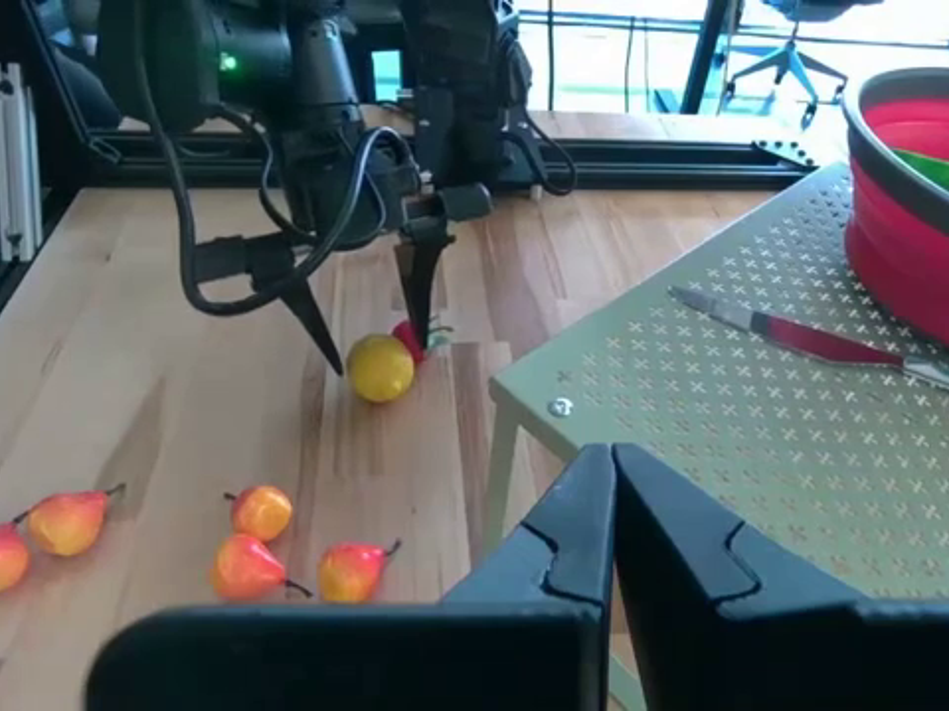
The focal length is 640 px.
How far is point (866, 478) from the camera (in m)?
0.243
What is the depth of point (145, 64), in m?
0.290
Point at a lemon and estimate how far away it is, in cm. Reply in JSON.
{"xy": [380, 362], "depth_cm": 41.3}
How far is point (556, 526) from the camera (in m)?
0.073
